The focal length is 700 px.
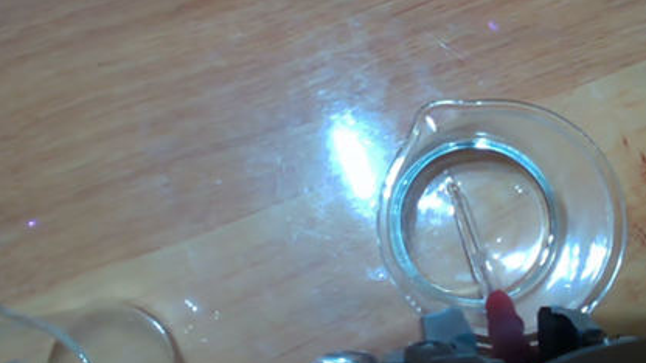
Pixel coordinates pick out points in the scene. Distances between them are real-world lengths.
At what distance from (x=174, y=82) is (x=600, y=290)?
0.729ft

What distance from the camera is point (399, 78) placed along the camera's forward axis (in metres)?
0.332

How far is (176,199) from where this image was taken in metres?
0.340

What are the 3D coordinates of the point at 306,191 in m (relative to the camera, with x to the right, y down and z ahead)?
(-0.008, 0.005, 0.333)

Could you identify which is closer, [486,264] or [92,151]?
[486,264]

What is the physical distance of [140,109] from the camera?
345 millimetres

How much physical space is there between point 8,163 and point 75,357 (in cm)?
9.7

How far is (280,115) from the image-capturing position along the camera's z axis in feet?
1.107

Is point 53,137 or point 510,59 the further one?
point 53,137

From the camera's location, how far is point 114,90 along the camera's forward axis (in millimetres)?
347

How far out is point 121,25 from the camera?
350 millimetres

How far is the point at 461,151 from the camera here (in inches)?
12.55

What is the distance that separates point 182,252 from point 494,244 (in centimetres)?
14.6

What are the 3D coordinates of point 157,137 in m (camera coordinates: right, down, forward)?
(-0.078, -0.021, 0.343)

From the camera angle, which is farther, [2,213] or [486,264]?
[2,213]

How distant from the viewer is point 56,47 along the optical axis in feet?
1.156

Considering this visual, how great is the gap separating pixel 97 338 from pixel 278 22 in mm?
171

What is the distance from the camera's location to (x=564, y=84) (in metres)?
0.324

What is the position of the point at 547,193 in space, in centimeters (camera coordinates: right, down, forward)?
(10.2, 0.5, 31.3)

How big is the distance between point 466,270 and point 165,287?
140 millimetres

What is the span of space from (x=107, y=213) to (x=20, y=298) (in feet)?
0.183
